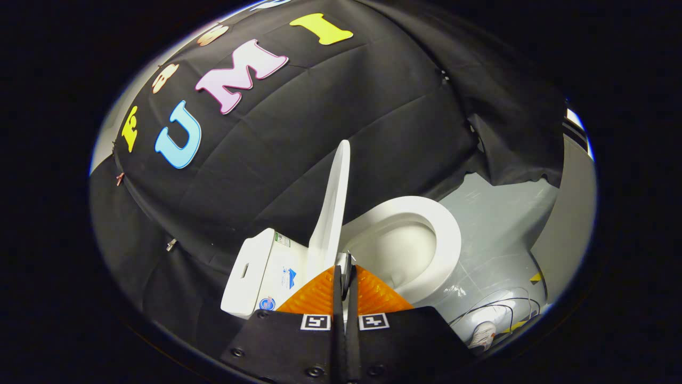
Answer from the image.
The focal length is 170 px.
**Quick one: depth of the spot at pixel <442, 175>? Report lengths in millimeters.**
983 millimeters

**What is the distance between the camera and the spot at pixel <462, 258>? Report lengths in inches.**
24.8 inches

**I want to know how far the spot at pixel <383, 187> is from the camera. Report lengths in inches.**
35.3 inches

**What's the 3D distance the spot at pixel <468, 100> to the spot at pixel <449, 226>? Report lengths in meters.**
0.916 meters

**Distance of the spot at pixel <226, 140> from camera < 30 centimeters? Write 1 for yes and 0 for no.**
0

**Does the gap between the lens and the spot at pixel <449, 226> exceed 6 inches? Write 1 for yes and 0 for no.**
1

